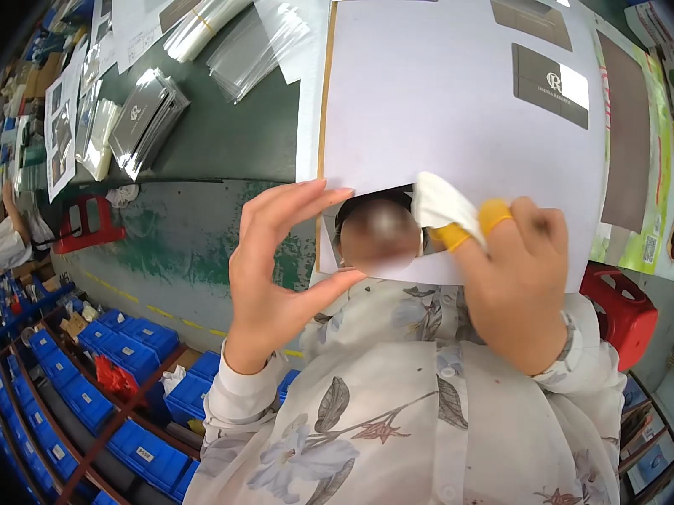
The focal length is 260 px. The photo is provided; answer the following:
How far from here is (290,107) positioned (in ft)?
0.59

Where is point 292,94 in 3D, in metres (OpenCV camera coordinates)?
(-0.037, -0.127, 0.178)

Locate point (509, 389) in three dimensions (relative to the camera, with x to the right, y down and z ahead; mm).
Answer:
(144, 116, 159)

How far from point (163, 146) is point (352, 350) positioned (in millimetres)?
315

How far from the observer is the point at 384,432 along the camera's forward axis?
155mm

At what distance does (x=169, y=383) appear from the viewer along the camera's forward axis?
1.12 metres

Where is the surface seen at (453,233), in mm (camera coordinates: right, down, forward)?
(72, -12, 150)

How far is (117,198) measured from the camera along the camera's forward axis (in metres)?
1.03

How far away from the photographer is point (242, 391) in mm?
216

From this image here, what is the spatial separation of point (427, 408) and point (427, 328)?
11.6 cm

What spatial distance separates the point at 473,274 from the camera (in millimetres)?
141

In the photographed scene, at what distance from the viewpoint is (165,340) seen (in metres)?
1.24

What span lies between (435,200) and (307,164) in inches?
3.98

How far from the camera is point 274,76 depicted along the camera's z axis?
17.4cm

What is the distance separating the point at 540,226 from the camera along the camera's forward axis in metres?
0.12

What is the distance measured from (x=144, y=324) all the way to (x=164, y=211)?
85.8 centimetres
